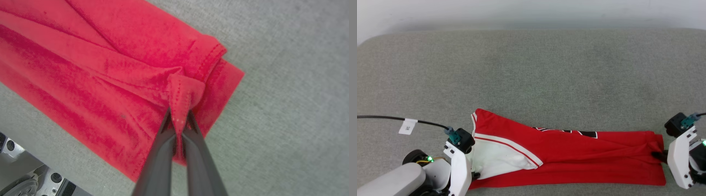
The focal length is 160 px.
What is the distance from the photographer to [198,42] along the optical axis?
0.102m

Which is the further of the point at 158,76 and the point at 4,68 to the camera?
the point at 4,68

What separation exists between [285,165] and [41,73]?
20.3 cm

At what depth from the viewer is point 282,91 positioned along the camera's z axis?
0.361 feet

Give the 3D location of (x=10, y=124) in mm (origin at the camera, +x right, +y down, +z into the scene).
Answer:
(-154, 25, 141)

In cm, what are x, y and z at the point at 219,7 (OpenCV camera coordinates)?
(3.0, -6.1, 10.5)

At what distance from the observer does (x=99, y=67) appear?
0.360 feet

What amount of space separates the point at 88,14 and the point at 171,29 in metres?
0.061

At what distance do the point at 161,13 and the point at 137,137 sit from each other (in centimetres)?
9.0

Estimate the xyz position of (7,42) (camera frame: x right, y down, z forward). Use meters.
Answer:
(-0.132, -0.044, 0.118)

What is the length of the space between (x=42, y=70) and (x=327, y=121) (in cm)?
22.0

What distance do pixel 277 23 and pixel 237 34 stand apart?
0.028 meters

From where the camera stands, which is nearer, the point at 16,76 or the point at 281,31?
the point at 281,31

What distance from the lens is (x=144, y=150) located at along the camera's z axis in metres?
0.119

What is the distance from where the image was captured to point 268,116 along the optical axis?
0.372 feet

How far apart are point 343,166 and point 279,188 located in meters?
0.054

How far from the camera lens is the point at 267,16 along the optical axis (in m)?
0.104

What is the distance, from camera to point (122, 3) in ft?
0.353

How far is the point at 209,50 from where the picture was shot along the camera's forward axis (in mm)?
100

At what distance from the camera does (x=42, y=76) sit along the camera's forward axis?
0.119 meters
